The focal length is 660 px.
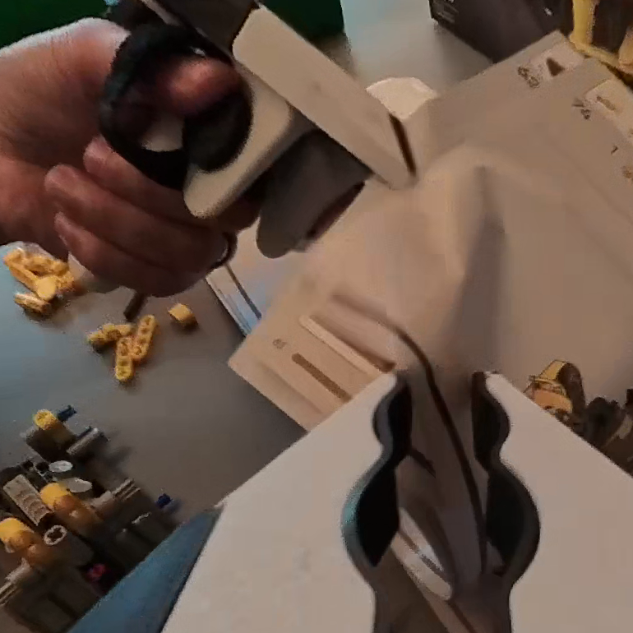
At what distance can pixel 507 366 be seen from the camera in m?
0.153

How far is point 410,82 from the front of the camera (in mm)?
512

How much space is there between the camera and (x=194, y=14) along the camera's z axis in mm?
217

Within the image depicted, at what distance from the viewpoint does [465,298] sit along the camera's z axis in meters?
0.157

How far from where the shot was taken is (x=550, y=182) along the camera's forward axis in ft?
0.579

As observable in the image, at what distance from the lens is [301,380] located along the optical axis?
16.8 centimetres

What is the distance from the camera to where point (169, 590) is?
0.269ft

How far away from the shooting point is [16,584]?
229mm
